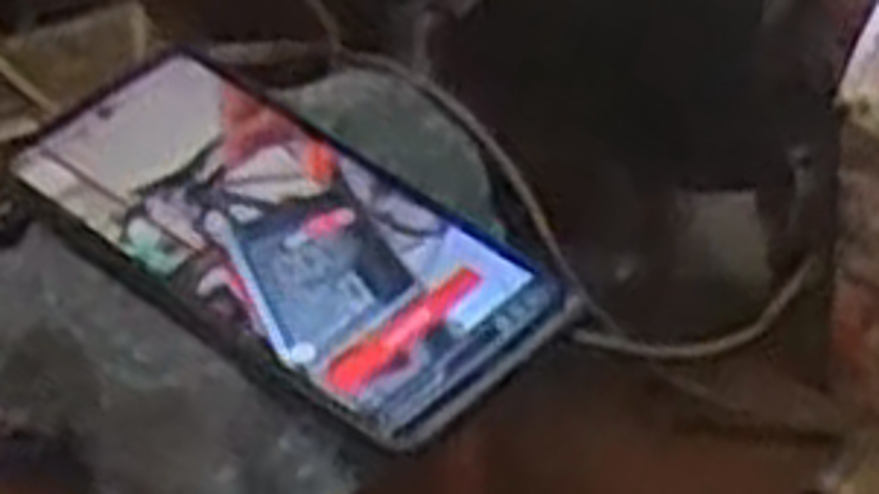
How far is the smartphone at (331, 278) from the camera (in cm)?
61.5
